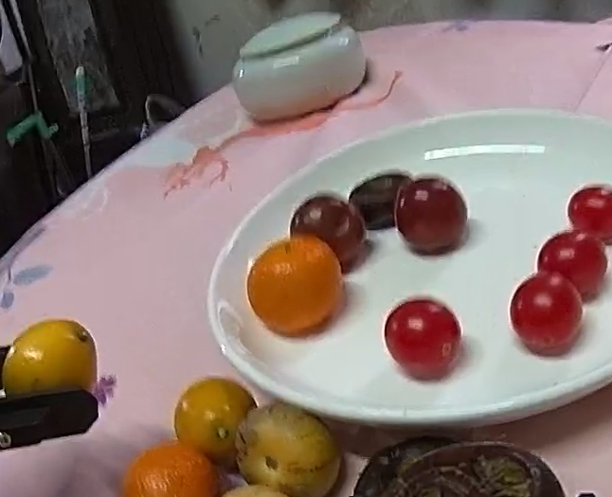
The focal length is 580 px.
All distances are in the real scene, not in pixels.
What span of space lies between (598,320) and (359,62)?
43.1 cm

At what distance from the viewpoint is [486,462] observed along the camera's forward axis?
106mm

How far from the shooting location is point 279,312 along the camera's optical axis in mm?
272

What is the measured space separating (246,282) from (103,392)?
0.107m

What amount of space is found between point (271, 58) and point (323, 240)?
1.056 feet

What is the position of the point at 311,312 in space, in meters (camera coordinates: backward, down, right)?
(-0.271, 0.030, 0.002)

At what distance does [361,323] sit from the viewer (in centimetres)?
27.8

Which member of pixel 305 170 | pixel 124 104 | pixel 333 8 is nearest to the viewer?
pixel 305 170

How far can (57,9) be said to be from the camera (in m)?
1.565

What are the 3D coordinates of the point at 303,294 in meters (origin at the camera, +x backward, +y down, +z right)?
(-0.269, 0.021, -0.001)

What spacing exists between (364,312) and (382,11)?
1.119 m

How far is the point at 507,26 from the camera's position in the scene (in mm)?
649

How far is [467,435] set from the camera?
0.197 metres

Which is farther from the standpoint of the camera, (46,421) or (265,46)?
(265,46)

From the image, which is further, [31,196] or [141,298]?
[31,196]

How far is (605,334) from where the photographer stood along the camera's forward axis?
0.217 metres

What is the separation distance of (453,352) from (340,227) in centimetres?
10.5

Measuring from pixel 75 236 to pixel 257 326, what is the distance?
30.3 centimetres

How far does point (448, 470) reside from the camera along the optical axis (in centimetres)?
10.8

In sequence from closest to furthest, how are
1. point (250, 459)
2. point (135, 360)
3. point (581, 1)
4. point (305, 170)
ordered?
point (250, 459)
point (135, 360)
point (305, 170)
point (581, 1)

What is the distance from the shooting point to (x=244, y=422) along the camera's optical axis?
21.5 centimetres

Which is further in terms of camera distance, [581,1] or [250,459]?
[581,1]

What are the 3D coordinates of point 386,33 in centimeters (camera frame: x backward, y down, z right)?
(-75.1, -29.3, 9.1)
